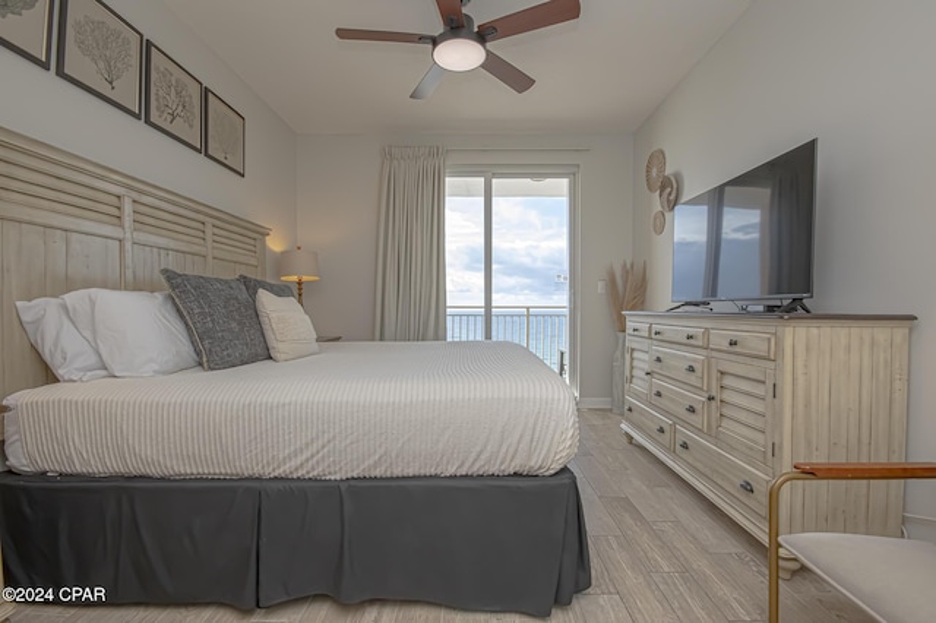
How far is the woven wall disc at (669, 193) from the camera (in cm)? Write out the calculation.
Edge pixels: (668, 174), (668, 212)
Real size ≈ 31.6 cm
Size in the image = 212 - 174 = 38 px
Focal length ≈ 430 px
Depth = focal length × real size / size in the image = 430 × 31.6 / 38 = 357.6 cm
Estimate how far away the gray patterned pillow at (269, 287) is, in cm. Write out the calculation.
Edge pixels: (236, 279), (293, 290)
Real size ≈ 35.2 cm
Size in the image = √((293 - 236)² + (290 - 279)²) = 58 px
Depth = focal length × real size / size in the image = 430 × 35.2 / 58 = 261.0 cm
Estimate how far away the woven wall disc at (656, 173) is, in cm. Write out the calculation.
Edge pixels: (655, 149), (655, 192)
Real size ≈ 38.7 cm
Size in the image = 192 - 149 = 43 px
Depth = focal length × real size / size in the image = 430 × 38.7 / 43 = 387.0 cm
